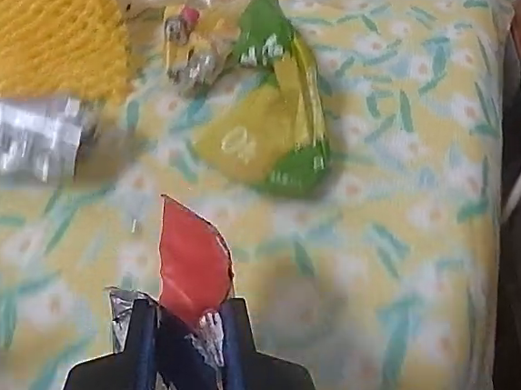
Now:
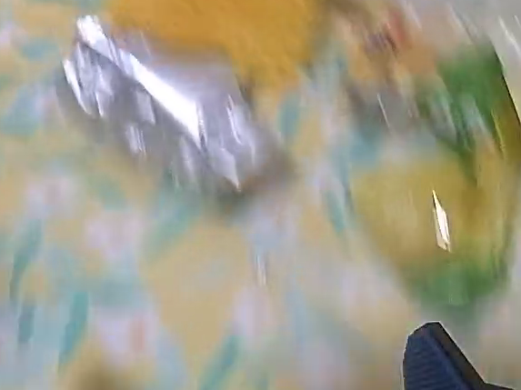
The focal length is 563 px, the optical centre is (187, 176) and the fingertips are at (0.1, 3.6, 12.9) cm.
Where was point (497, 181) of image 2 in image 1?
[299, 80]
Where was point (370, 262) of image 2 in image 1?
[220, 186]
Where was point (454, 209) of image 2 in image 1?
[275, 119]
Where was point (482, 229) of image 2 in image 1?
[301, 122]
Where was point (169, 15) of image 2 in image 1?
[20, 83]
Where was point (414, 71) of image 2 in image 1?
[209, 36]
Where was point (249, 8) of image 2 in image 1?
[72, 51]
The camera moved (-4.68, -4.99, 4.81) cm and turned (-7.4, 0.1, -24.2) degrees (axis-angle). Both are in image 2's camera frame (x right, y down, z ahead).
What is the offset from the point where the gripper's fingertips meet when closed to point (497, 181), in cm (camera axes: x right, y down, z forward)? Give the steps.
In image 1: (299, 80)
Lens distortion: too large to triangulate
Depth by eye ≈ 18.4 cm
Right of the camera ≈ 11.4 cm
Down from the camera ≈ 0.2 cm
From the fingertips = (right, down, depth) - fingertips = (11.4, 0.2, 18.4) - (0.1, 3.6, 12.9) = (11.3, -3.4, 5.5) cm
Between the fingers? no
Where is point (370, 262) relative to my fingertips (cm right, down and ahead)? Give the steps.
In image 1: (220, 186)
Lens distortion: small
With the camera's turn undone = (220, 186) rotated by (7.4, -0.1, 24.2) degrees = (227, 128)
Shift in x = 227 - 370 = -143 px
Pixels from centre = 227 - 187 = 40 px
Depth = (focal length × move right - pixels from centre × move ahead) / shift = (563 × (-4.68) - 40 × 4.81) / (-143) = (-2634.84 - 192.4) / (-143) = -2827.24 / (-143) = 19.8 cm
Right of the camera ≈ 6.7 cm
Down from the camera ≈ 3.1 cm
From the fingertips = (right, down, depth) - fingertips = (6.7, 3.1, 19.8) - (0.1, 3.6, 12.9) = (6.6, -0.5, 6.9) cm
Between the fingers? no
